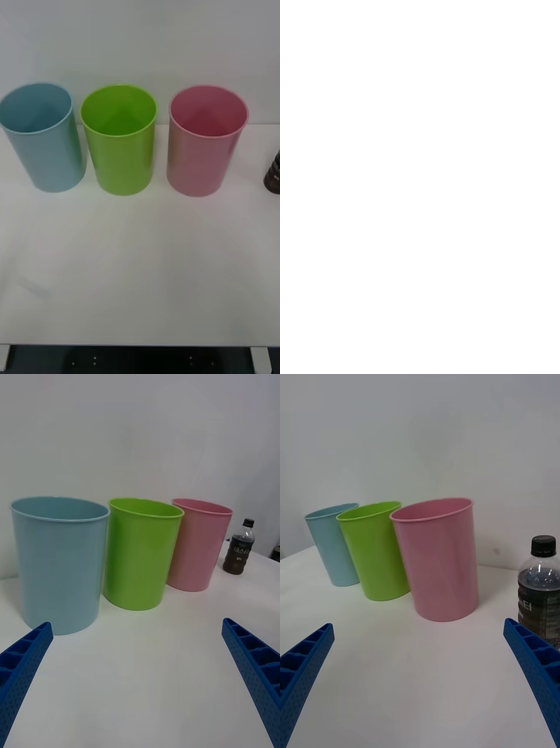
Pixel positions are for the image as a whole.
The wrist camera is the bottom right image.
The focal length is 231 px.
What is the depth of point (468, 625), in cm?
45.6
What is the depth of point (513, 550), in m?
0.593
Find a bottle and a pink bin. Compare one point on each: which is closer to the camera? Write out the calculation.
Bottle: at (541, 591), depth ≈ 31.8 cm
Pink bin: at (438, 558), depth ≈ 41.8 cm
Depths: 31.8 < 41.8
Closer: bottle
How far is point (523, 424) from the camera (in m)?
0.465
